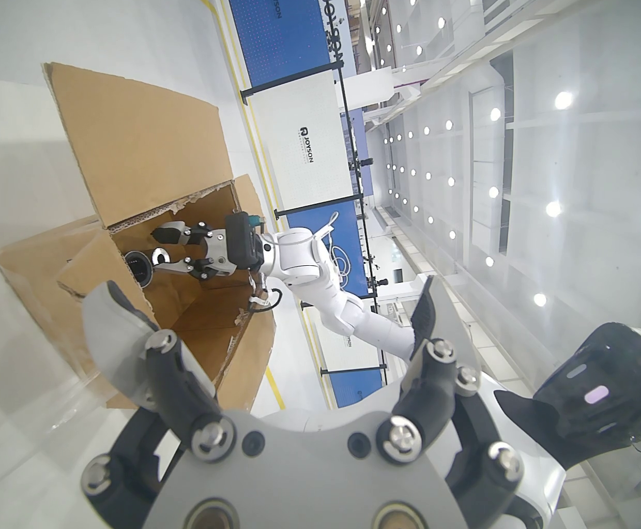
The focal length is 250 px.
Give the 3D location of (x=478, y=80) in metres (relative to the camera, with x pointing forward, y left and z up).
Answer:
(5.232, -3.399, 3.929)

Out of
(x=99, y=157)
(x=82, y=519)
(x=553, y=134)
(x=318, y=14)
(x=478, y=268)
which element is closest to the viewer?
(x=99, y=157)

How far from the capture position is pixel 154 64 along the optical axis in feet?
4.417

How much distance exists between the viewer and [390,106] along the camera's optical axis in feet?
23.033

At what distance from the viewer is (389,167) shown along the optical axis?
26.757ft

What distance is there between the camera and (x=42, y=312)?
0.231 metres

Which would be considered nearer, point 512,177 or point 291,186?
point 291,186

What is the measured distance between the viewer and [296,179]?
2989 mm

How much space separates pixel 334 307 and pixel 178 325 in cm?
31.5

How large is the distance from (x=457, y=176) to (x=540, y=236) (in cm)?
252.7

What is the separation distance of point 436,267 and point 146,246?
804.3cm

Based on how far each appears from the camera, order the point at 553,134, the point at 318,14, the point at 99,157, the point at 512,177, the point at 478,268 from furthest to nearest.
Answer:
the point at 478,268
the point at 512,177
the point at 553,134
the point at 318,14
the point at 99,157

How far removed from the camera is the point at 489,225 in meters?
5.691

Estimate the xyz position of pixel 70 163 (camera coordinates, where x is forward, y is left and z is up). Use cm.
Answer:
(30.2, 34.0, 13.9)

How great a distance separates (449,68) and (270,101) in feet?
15.666

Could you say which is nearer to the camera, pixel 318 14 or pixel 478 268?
pixel 318 14

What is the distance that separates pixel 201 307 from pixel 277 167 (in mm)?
2771

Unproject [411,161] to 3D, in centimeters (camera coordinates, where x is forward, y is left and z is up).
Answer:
(786.0, -285.5, 321.8)

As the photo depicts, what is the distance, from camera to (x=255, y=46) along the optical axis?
8.162 ft

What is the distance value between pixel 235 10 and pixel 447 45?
16.533ft

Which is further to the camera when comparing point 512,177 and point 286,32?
point 512,177

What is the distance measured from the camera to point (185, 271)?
358 mm

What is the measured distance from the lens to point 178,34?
1622mm
